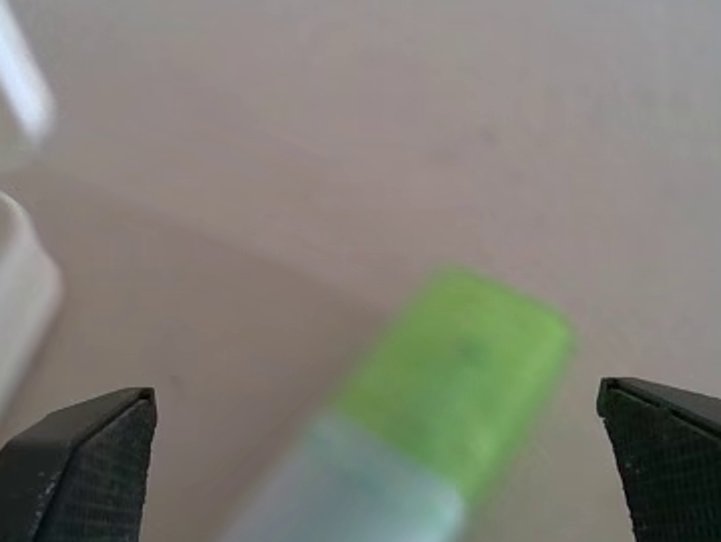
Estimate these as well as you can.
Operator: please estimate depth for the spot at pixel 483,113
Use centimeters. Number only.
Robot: 18.8
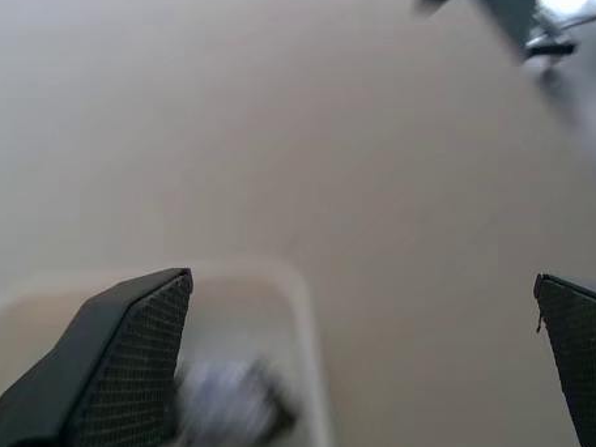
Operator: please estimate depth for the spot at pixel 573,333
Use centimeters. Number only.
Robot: 8.6
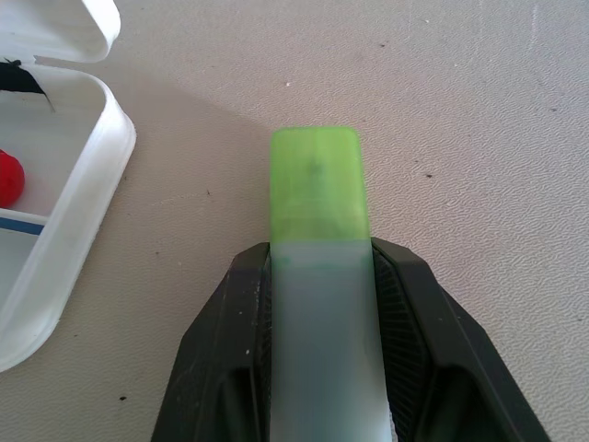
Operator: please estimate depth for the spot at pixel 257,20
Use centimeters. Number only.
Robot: 14.7
